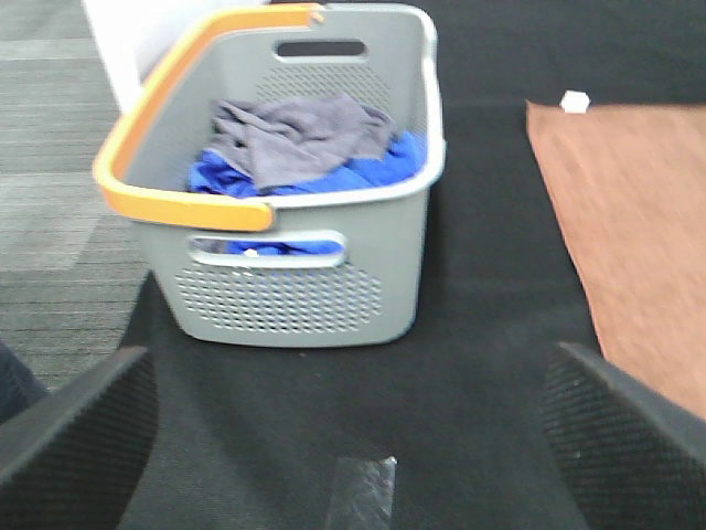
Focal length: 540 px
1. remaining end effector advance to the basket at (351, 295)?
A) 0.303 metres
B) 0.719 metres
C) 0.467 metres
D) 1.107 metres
A
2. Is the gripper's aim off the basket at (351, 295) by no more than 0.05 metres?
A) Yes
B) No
B
